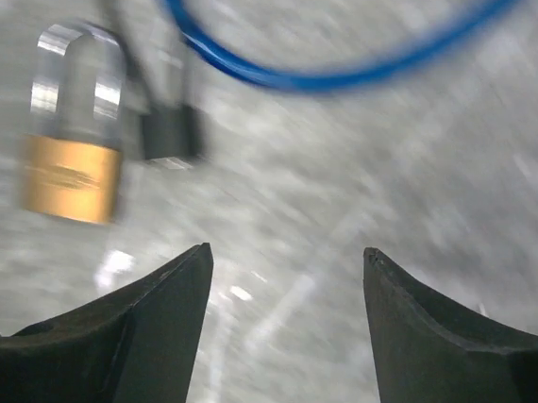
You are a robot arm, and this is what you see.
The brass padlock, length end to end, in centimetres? approximately 11.8 cm
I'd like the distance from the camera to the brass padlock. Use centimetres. approximately 23.8 cm
